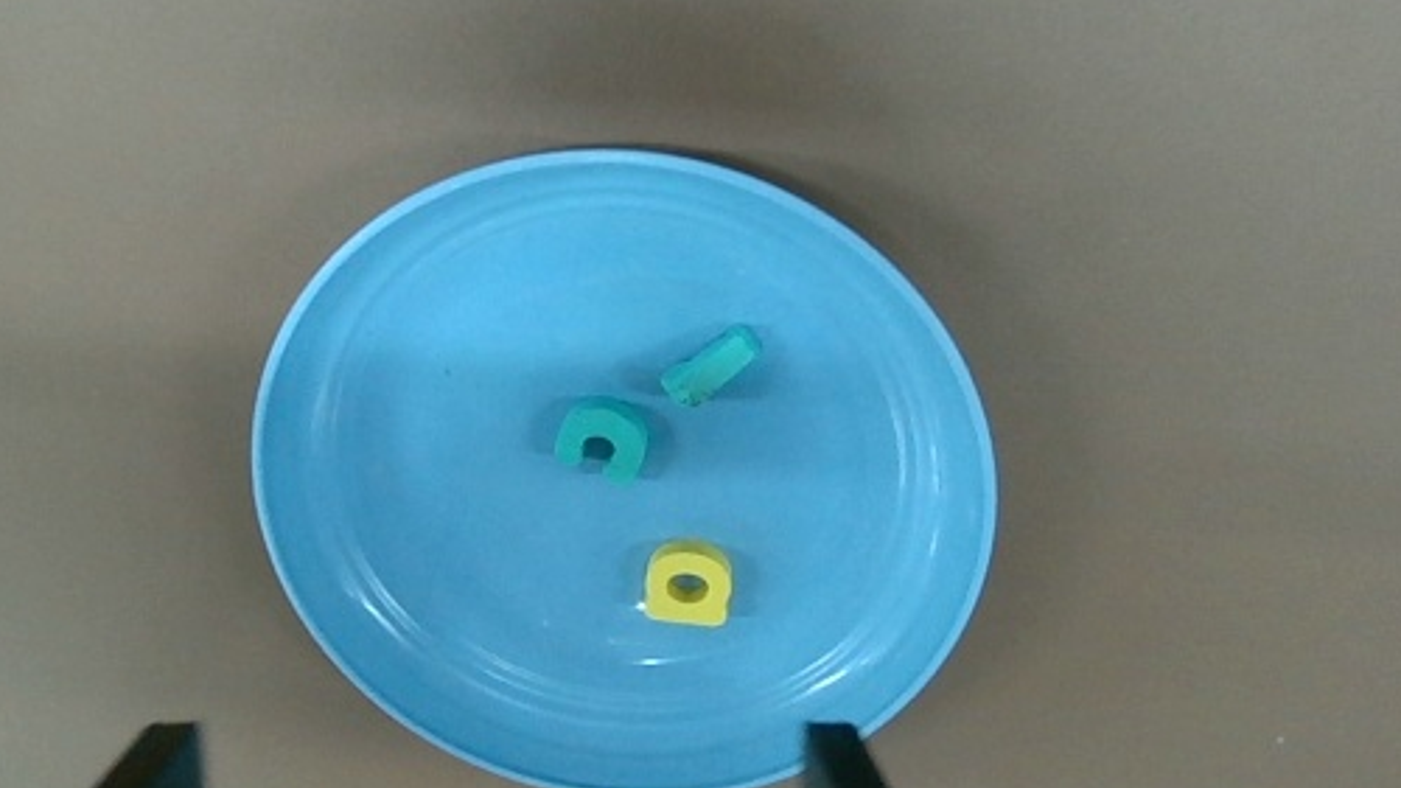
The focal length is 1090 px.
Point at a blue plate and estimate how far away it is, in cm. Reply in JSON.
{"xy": [463, 567], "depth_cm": 32.2}
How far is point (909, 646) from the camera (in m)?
0.30
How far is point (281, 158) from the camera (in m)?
0.29
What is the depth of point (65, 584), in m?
0.35
